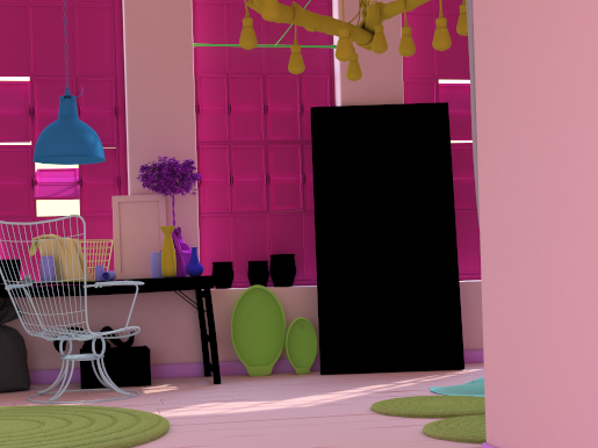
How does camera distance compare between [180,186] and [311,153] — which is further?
[311,153]

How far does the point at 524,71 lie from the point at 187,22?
5192 millimetres

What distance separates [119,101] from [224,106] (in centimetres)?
88

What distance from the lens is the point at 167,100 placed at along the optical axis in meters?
8.39

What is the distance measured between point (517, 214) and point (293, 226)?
16.7ft

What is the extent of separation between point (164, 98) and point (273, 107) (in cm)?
96

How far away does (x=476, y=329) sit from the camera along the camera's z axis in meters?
8.83

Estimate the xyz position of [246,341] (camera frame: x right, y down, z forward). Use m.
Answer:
(-0.43, 0.96, 8.36)

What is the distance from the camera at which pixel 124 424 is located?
5269 millimetres

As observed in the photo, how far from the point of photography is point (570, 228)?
11.0ft

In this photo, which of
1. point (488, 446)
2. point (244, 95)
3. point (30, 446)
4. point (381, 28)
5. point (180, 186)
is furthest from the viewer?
point (244, 95)

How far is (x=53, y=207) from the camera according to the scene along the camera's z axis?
1228 centimetres

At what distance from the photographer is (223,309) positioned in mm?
8386

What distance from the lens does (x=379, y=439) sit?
4.90 m

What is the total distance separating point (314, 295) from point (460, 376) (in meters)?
1.48

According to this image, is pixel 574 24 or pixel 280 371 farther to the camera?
pixel 280 371

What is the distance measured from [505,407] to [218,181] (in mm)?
5110

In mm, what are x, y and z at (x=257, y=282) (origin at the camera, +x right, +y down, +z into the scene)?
(-346, 485, 8479)

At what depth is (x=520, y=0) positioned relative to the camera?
12.1 feet

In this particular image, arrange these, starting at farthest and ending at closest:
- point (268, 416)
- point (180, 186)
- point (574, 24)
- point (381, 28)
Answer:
point (180, 186) → point (381, 28) → point (268, 416) → point (574, 24)

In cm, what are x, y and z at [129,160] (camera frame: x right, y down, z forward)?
(-137, -51, 830)

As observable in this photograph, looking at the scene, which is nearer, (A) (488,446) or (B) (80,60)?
(A) (488,446)

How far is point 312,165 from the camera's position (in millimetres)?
8509
